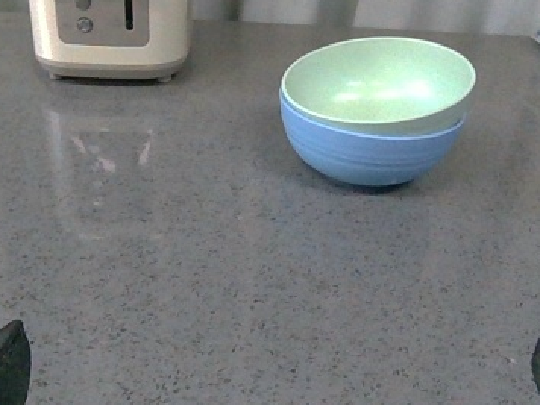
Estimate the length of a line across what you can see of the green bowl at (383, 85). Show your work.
Physical size: about 13.1 cm
Opposite edges: (283, 80), (471, 90)
Size in pixels = sqrt((471 - 283)^2 + (90 - 80)^2) = 188 px
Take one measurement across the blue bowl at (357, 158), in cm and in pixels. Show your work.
Physical size: about 10.9 cm
Opposite edges: (287, 133), (443, 156)
Size in pixels = sqrt((443 - 287)^2 + (156 - 133)^2) = 158 px
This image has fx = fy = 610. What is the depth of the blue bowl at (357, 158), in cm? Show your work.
Depth = focal length * physical size / size in pixels = 610 * 10.9 / 158 = 42.1 cm
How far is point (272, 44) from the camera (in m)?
0.732
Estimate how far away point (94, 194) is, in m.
0.421
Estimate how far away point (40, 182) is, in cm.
43.2
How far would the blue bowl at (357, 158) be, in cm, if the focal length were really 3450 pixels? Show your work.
Depth = focal length * physical size / size in pixels = 3450 * 10.9 / 158 = 238.0 cm
